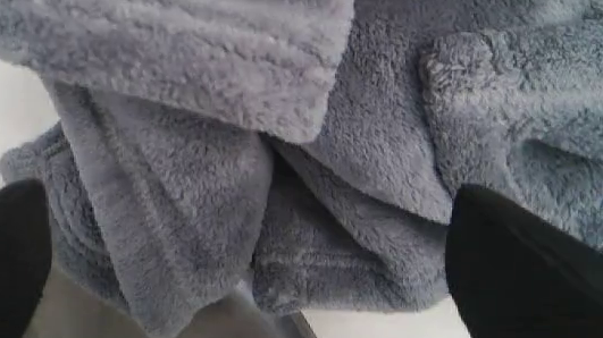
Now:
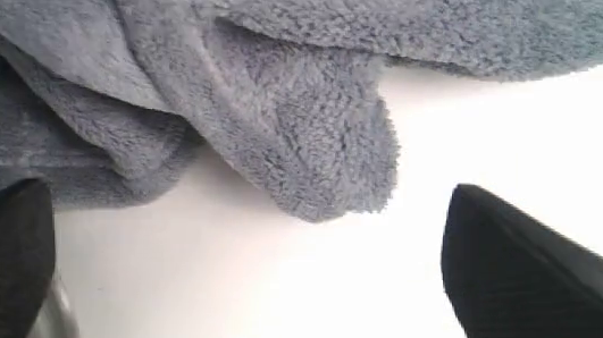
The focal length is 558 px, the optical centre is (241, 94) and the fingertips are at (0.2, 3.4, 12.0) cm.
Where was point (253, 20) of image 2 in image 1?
[571, 142]
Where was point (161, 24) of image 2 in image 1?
[478, 148]
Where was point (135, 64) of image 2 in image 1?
[440, 183]
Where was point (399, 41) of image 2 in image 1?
out of view
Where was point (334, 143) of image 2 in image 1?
out of view
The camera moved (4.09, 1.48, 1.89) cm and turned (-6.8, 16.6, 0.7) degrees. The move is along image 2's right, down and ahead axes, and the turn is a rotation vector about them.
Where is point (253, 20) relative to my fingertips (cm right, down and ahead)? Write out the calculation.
Same point in image 1: (571, 142)
Lens distortion: small
With the camera's turn undone = (571, 142) rotated by (6.8, -16.6, -0.7) degrees = (380, 71)
Shift in x = 380 - 253 = 127 px
Pixels from centre = 380 - 241 = 139 px
Depth = (focal length * move right - pixels from centre * move ahead) / shift = (558 * 4.09 - 139 * 1.89) / 127 = (2282.22 - 262.71) / 127 = 2019.51 / 127 = 15.9 cm
Right of the camera = (x - centre x) * depth / focal length = (253 - 241) * 15.9 / 558 = 0.3 cm
Down from the camera = (y - centre y) * depth / focal length = (20 - 94) * 15.9 / 558 = -2.1 cm
From the fingertips = (right, down, depth) - fingertips = (0.3, -2.1, 15.9) - (0.2, 3.4, 12.0) = (0.1, -5.5, 3.9) cm
Between the fingers? no
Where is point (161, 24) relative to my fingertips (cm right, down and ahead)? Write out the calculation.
Same point in image 1: (478, 148)
Lens distortion: small
With the camera's turn undone = (478, 148) rotated by (6.8, -16.6, -0.7) degrees = (303, 78)
Shift in x = 303 - 161 = 142 px
Pixels from centre = 303 - 241 = 62 px
Depth = (focal length * move right - pixels from centre * move ahead) / shift = (558 * 4.09 - 62 * 1.89) / 142 = (2282.22 - 117.18) / 142 = 2165.04 / 142 = 15.2 cm
Right of the camera = (x - centre x) * depth / focal length = (161 - 241) * 15.2 / 558 = -2.2 cm
Down from the camera = (y - centre y) * depth / focal length = (24 - 94) * 15.2 / 558 = -1.9 cm
From the fingertips = (right, down, depth) - fingertips = (-2.2, -1.9, 15.2) - (0.2, 3.4, 12.0) = (-2.4, -5.3, 3.2) cm
Between the fingers? no
